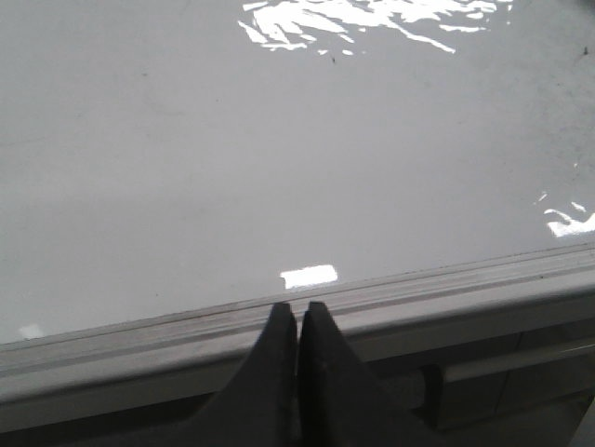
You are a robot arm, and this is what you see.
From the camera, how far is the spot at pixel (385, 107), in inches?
about 7.8 inches
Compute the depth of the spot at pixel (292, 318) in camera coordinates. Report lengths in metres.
about 0.101 metres
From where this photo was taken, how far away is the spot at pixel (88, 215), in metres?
about 0.178 metres
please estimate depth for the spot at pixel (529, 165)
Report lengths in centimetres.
about 20.2 centimetres
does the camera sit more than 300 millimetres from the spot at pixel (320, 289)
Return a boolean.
false
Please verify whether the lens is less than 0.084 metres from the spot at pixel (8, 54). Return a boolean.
false
